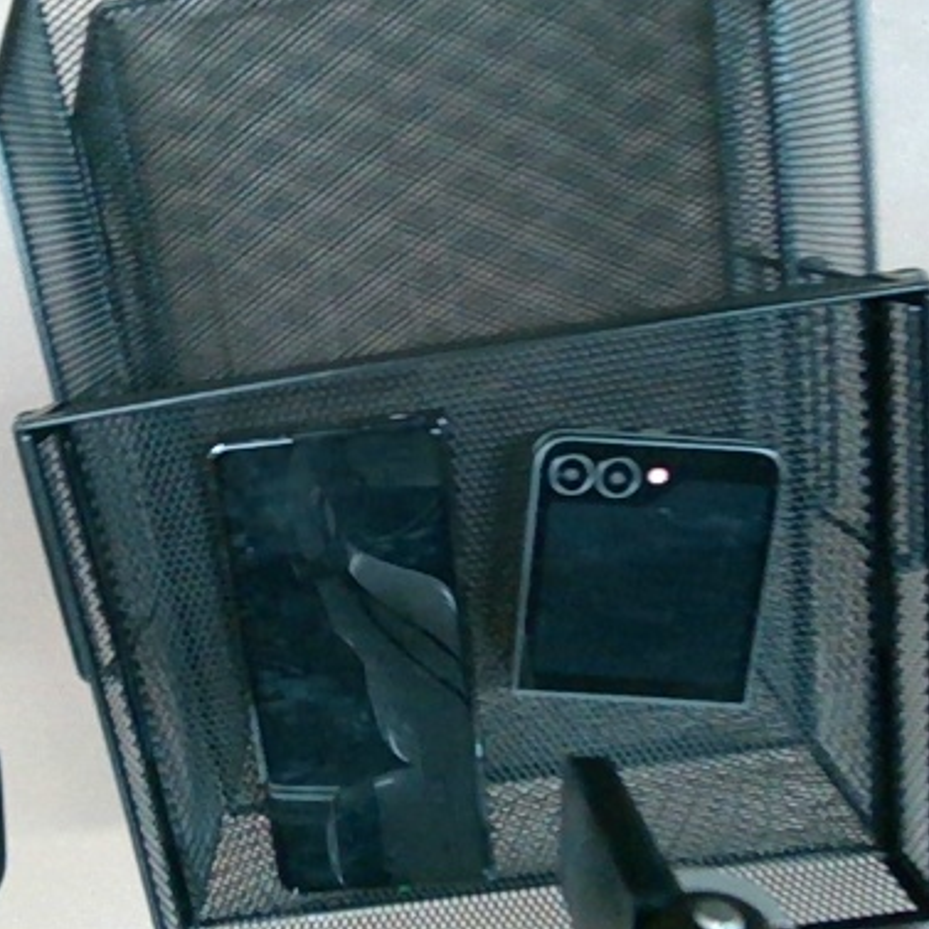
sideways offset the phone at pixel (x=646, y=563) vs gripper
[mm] Right 96 millimetres
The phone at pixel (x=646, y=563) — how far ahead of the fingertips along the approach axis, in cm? 11.2 centimetres
